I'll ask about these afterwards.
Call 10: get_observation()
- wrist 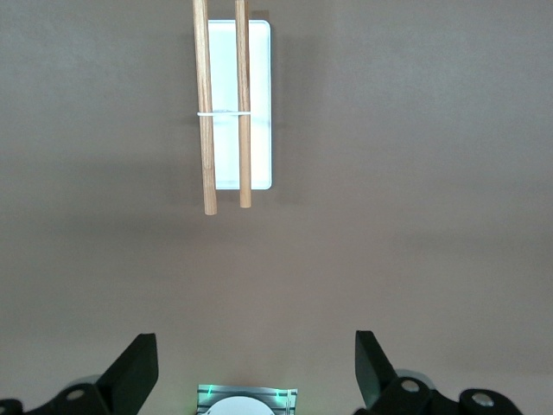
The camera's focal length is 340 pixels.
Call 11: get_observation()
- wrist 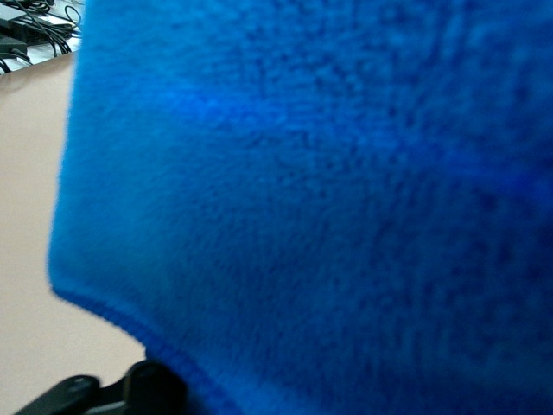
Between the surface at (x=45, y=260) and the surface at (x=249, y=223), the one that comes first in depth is the surface at (x=249, y=223).
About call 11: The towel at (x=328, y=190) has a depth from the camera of 9.3 cm.
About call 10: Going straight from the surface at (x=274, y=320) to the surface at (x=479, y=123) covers 46.5 cm.
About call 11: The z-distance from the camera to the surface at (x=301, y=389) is 10.2 cm.
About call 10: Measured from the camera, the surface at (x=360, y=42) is 47.2 cm away.
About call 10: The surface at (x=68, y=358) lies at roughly 62.2 cm from the camera.
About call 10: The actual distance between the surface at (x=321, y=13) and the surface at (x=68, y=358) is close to 73.1 cm.
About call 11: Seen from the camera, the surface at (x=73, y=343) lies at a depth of 32.7 cm.
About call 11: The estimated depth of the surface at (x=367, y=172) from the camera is 8.9 cm.
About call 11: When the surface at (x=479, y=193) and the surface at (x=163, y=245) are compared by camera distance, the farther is the surface at (x=163, y=245).
